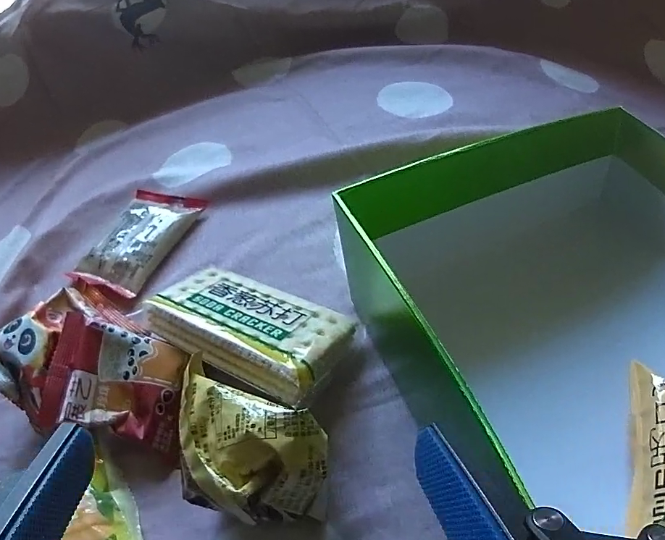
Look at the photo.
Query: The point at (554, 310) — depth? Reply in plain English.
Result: Maybe 21 cm.
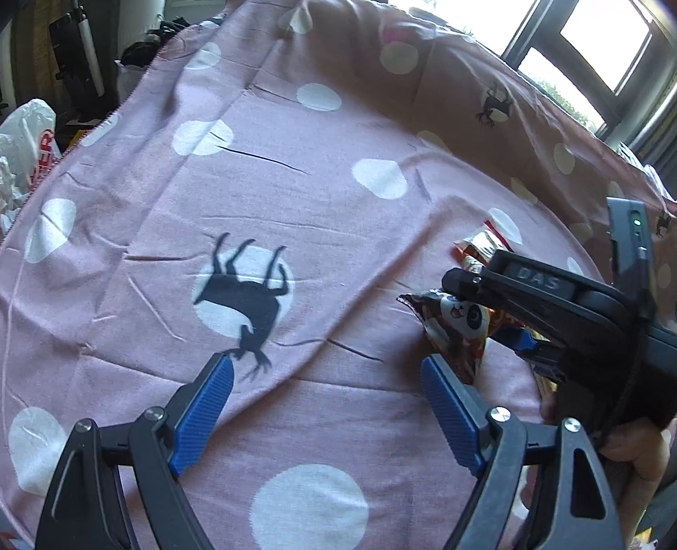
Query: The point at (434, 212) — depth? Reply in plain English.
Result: Maybe 27 cm.
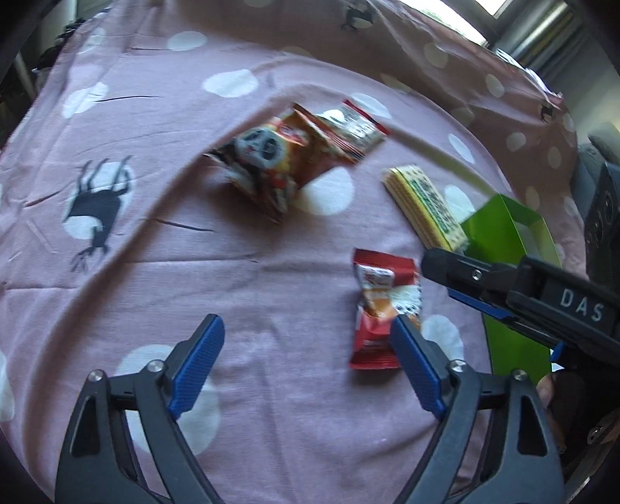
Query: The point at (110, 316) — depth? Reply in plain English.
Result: Maybe 10 cm.
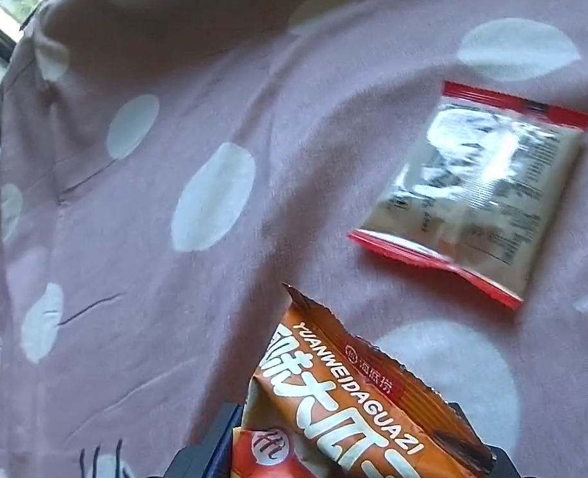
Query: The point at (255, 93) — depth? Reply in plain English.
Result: Maybe 26 cm.
